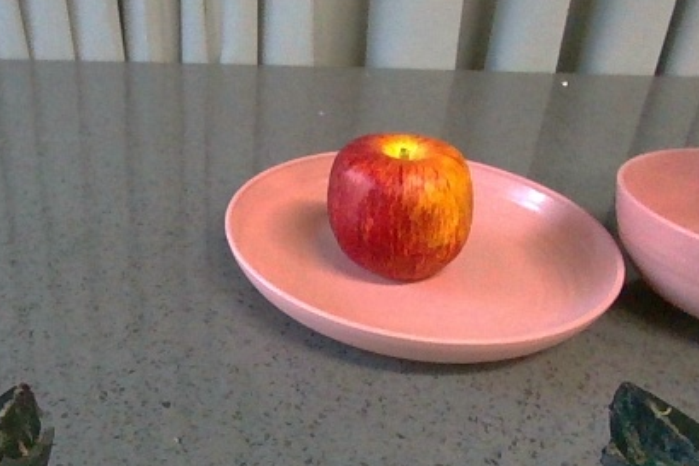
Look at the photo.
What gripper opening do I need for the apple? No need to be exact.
approx. 7 centimetres
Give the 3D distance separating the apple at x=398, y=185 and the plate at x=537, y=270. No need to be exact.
approx. 10 centimetres
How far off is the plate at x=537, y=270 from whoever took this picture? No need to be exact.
approx. 35 centimetres
